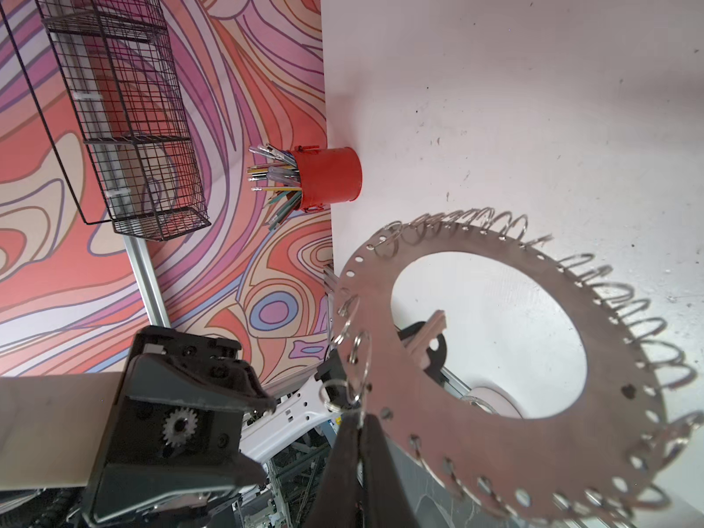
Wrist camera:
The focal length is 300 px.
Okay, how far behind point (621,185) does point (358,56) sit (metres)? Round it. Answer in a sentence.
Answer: The difference in camera distance, point (358,56) minus point (621,185), is 0.24 m.
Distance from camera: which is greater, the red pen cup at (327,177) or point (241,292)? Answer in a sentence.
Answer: Between the red pen cup at (327,177) and point (241,292), the one lying at greater depth is point (241,292).
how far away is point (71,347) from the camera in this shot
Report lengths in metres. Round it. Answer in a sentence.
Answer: Relative to the camera, point (71,347) sits at a depth of 0.53 m.
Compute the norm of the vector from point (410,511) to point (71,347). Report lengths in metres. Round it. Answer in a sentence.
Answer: Taking depth into account, point (410,511) and point (71,347) are 0.69 m apart.
